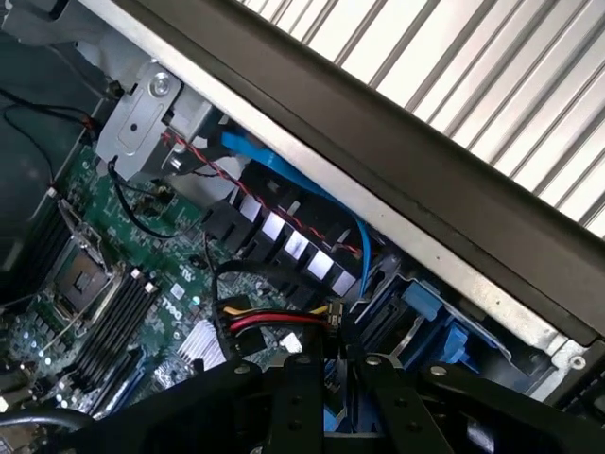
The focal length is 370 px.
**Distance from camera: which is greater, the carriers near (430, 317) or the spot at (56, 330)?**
spot at (56, 330)

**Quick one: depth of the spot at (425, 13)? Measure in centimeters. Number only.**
32.0

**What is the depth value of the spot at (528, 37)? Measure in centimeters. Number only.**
29.6

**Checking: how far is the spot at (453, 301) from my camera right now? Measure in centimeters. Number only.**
16.4

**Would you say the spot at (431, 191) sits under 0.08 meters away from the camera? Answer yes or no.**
no

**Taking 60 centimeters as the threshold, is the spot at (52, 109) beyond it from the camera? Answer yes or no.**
no

